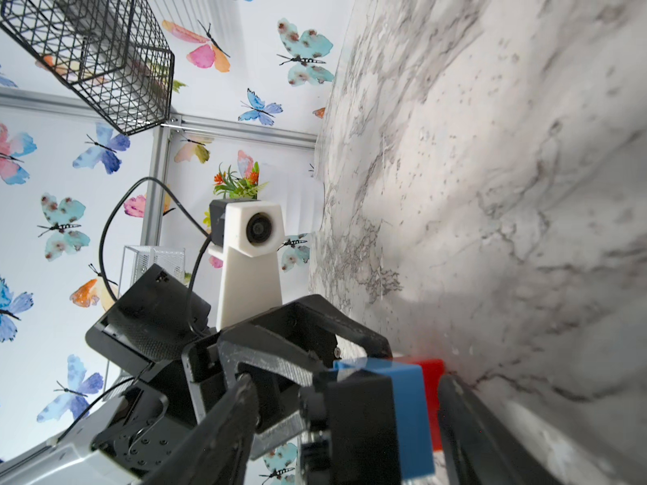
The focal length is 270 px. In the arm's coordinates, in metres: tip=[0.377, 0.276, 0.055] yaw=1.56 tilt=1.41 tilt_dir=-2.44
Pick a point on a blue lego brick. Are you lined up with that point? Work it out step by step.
Blue lego brick: pixel (415, 445)
Where the gripper would land if lowered straight down: (464, 393)
Error right in the image ~ 0.009 m (measured in the arm's xy plane; from this camera angle, the point appears left of the landing spot)
Error up in the image ~ -0.013 m
Image right, in the arm's axes = (cos(yaw), sin(yaw)) = (cos(1.56), sin(1.56)) = (0.011, 1.000)
Image up, in the arm's axes = (-sin(yaw), cos(yaw)) = (-1.000, 0.011)
Move = error right * image right + error up * image up = 0.009 * (0.011, 1.000) + (-0.013) * (-1.000, 0.011) = (0.013, 0.009) m
Target = tip + move = (0.377, 0.276) + (0.013, 0.009) = (0.390, 0.285) m
Length of the move = sqrt(0.013**2 + 0.009**2) = 0.016 m
Lined up (within 0.02 m)? 0.016 < 0.02, so yes
